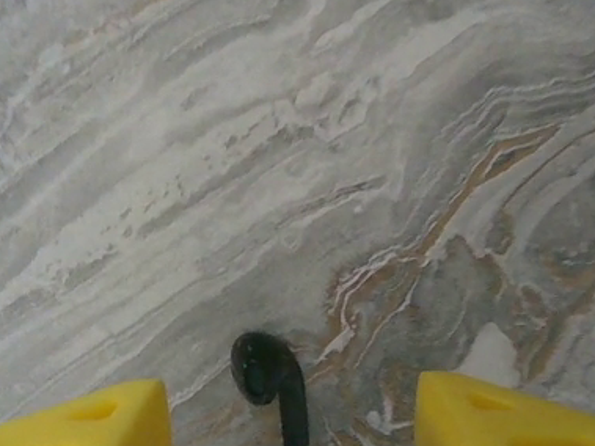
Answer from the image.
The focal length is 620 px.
Q: Measure the gap from the fingertips to the earbud. Report lengths in inches. Number only.
A: 1.6
